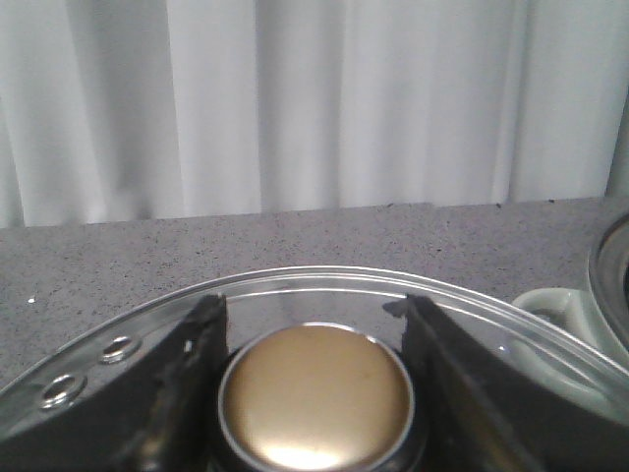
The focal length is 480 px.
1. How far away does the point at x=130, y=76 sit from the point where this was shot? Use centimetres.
about 50.5 centimetres
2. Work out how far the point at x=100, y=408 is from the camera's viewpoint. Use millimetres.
about 67 millimetres
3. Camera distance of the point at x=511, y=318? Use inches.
about 7.6 inches
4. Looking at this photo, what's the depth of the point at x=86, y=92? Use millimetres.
about 498 millimetres
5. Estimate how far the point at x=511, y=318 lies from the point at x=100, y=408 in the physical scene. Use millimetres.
about 165 millimetres
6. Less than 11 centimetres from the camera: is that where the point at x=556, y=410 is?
yes
